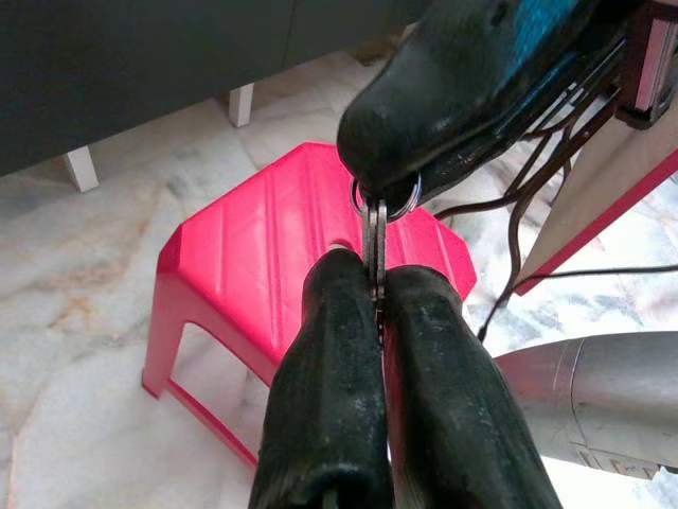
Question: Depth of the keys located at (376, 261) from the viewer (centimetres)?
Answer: The camera is 9.2 centimetres from the keys located at (376, 261).

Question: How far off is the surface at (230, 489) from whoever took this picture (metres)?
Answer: It's about 0.689 metres away.

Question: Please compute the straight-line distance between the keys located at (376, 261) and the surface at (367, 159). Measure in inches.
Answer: Close to 0.9 inches.

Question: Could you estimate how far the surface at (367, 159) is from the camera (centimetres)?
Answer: Approximately 7.9 centimetres.

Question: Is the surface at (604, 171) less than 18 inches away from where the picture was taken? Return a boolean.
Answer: False

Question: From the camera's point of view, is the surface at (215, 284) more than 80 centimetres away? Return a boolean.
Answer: False

